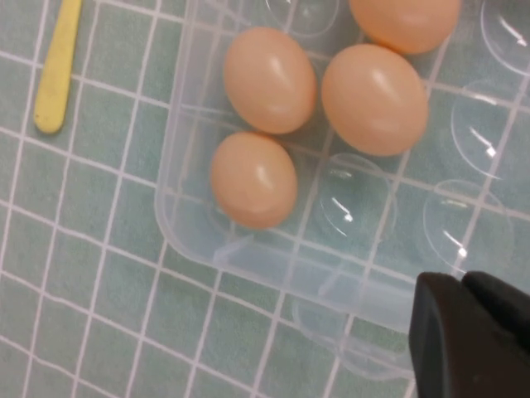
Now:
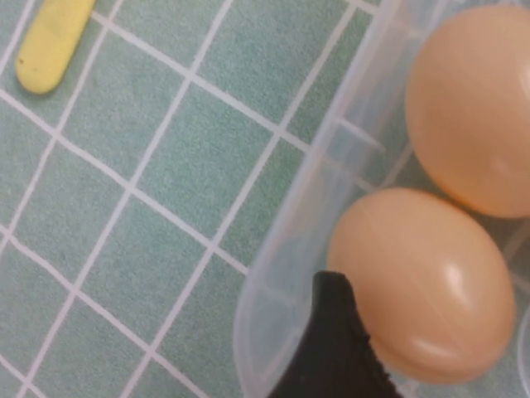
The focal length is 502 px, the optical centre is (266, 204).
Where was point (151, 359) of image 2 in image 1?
[161, 272]
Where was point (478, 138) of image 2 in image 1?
[273, 89]
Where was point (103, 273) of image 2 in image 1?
[118, 230]
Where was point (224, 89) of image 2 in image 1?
[159, 100]
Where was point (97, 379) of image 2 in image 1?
[132, 295]
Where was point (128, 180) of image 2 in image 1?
[119, 169]
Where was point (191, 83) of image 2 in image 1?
[139, 101]
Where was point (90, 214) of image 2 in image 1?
[102, 197]
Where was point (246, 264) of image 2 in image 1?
[198, 198]
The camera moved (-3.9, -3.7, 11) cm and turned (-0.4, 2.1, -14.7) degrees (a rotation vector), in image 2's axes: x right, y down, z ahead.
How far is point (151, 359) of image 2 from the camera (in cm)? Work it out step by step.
In image 1: (161, 272)
Lens distortion: small
With the camera's turn undone = (161, 272) rotated by (0.4, -2.1, 14.7) degrees = (128, 238)
Parallax in y = 238 - 359 = -121 px
Pixels from centre = 238 - 204 = 34 px
Depth = (focal length * move down - pixels from centre * move ahead) / parallax = (502 * (-3.7) - 34 * 11) / (-121) = (-1857.4 - 374) / (-121) = -2231.4 / (-121) = 18.4 cm
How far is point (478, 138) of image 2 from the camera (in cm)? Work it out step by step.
In image 1: (273, 89)
Lens distortion: small
With the camera's turn undone = (273, 89) rotated by (0.4, -2.1, 14.7) degrees = (284, 89)
Parallax in x = 284 - 478 = -194 px
Pixels from centre = 284 - 266 = 18 px
Depth = (focal length * move right - pixels from centre * move ahead) / parallax = (502 * (-3.9) - 18 * 11) / (-194) = (-1957.8 - 198) / (-194) = -2155.8 / (-194) = 11.1 cm
